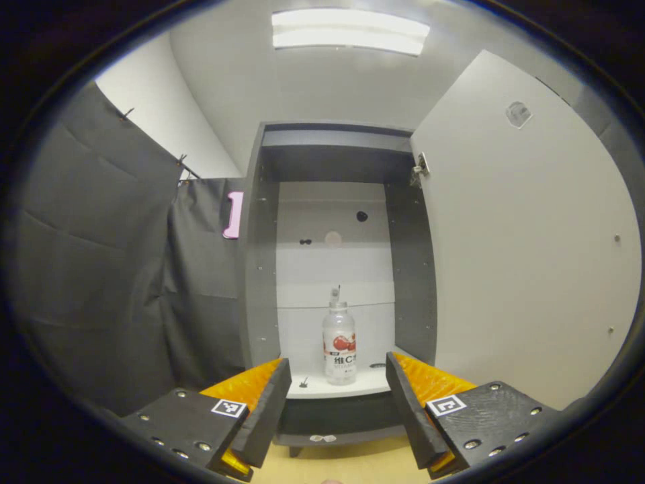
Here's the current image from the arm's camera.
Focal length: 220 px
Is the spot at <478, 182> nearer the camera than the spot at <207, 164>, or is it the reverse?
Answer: The spot at <478, 182>
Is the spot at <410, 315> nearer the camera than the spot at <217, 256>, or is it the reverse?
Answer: The spot at <410, 315>
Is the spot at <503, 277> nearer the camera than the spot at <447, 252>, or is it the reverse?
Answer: The spot at <503, 277>
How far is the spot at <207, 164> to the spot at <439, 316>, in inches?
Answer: About 119.6 inches
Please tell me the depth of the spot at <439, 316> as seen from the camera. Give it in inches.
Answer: About 14.0 inches
